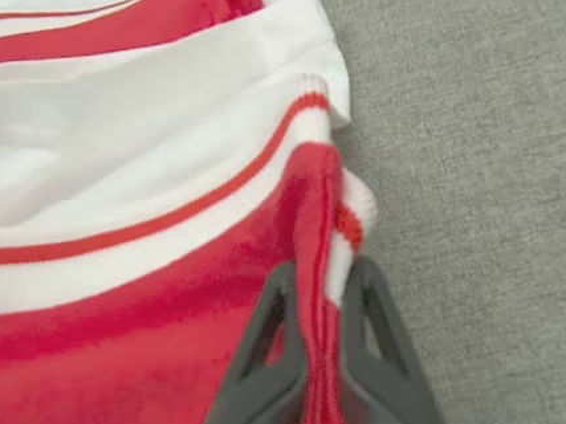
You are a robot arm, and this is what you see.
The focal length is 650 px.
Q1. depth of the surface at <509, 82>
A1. 17 centimeters

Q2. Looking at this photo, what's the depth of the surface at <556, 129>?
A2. 16 centimeters

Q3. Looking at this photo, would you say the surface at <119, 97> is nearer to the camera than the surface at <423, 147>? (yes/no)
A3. no

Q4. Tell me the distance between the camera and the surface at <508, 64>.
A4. 18 centimeters

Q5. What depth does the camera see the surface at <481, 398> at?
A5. 13 centimeters

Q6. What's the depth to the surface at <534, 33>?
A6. 18 centimeters

